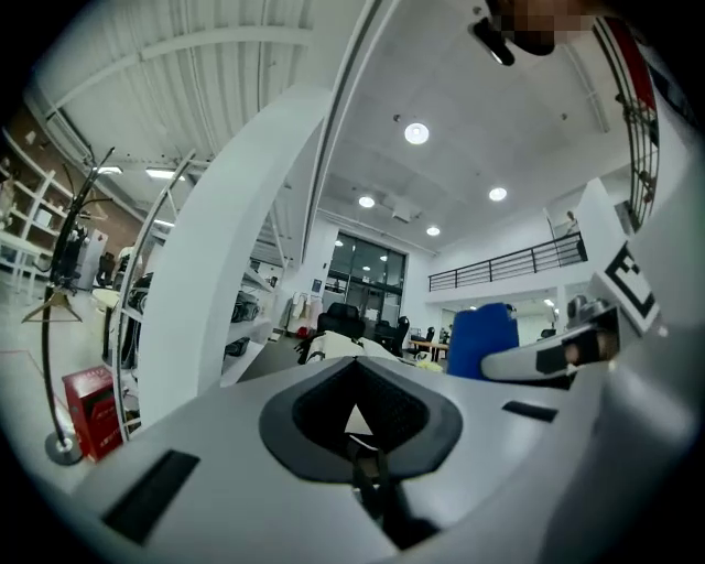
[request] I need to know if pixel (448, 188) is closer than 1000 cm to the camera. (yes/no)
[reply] Yes
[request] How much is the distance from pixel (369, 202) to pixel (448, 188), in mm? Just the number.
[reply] 2749
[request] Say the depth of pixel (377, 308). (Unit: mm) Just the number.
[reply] 6528
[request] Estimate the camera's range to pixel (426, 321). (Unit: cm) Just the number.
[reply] 664.0
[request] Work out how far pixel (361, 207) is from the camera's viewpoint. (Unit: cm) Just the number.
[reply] 641.1
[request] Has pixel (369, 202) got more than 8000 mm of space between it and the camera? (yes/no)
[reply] No
